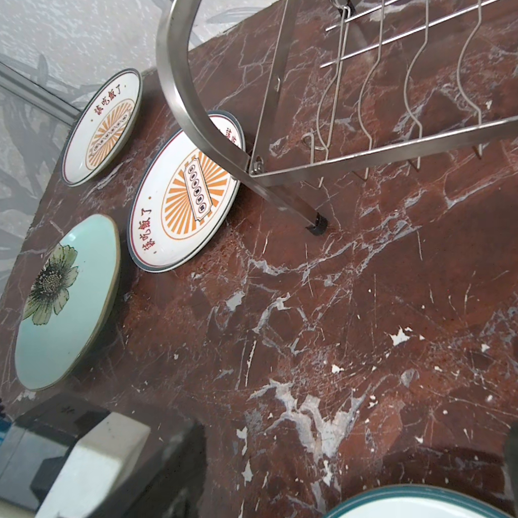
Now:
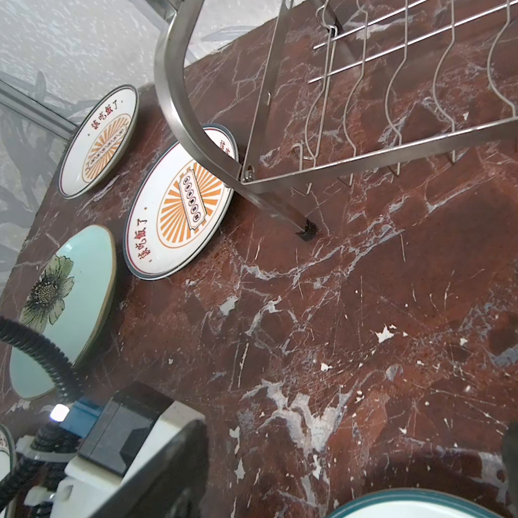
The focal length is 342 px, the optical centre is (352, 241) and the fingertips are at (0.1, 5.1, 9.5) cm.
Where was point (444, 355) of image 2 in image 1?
[464, 362]
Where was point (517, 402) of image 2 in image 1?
out of view
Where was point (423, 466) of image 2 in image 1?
[441, 478]
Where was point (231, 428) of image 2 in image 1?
[238, 428]
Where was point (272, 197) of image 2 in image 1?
[281, 189]
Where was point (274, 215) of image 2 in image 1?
[283, 208]
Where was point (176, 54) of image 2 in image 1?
[179, 35]
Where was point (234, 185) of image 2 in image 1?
[241, 177]
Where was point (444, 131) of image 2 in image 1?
[464, 121]
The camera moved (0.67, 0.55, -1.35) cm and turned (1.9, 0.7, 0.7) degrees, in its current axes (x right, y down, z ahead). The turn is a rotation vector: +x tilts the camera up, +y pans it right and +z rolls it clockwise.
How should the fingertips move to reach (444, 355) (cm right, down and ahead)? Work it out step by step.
Same point in image 1: (464, 362)
Lens distortion: small
With the camera's turn undone = (464, 362) rotated by (-1.9, -0.7, -0.7) degrees = (462, 373)
Parallax in x = 462 − 444 = 18 px
Pixels from centre = 462 − 352 = 110 px
Depth = (focal length × move right − pixels from centre × move ahead) ÷ parallax = (342 × 0.67 − 110 × (-1.35)) ÷ 18 = (229.14 − (-148.5)) ÷ 18 = 377.64 ÷ 18 = 21.0 cm
Right of the camera ≈ 5.6 cm
Down from the camera ≈ 6.5 cm
Offset = (right, down, depth) − fingertips = (5.6, 6.5, 21.0) − (0.1, 5.1, 9.5) = (5.5, 1.4, 11.5) cm
If I closed now, would that point be between the fingertips? no
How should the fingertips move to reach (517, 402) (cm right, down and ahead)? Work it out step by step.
Same point in image 1: out of view, so can't triangulate
Depth ≈ 18.5 cm
Right of the camera ≈ 9.0 cm
Down from the camera ≈ 8.2 cm
Offset = (right, down, depth) − fingertips = (9.0, 8.2, 18.5) − (0.1, 5.1, 9.5) = (8.9, 3.1, 9.0) cm
If I closed now, would that point be between the fingertips? no
